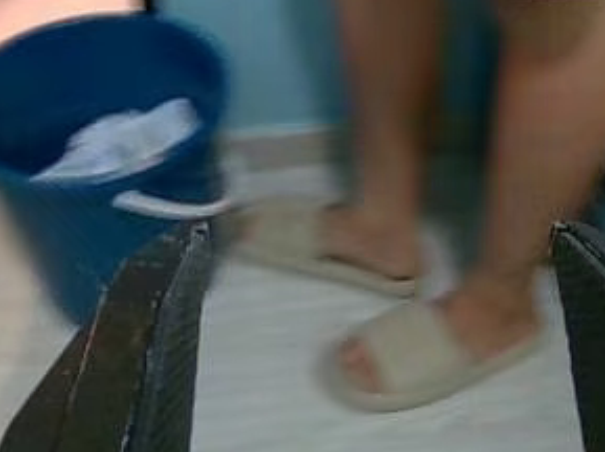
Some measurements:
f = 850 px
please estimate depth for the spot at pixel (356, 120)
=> 89.6 cm.
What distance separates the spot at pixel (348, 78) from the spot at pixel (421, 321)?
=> 28.8 cm.
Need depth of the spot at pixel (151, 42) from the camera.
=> 94.0 cm.
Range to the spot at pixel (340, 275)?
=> 101.6 cm.
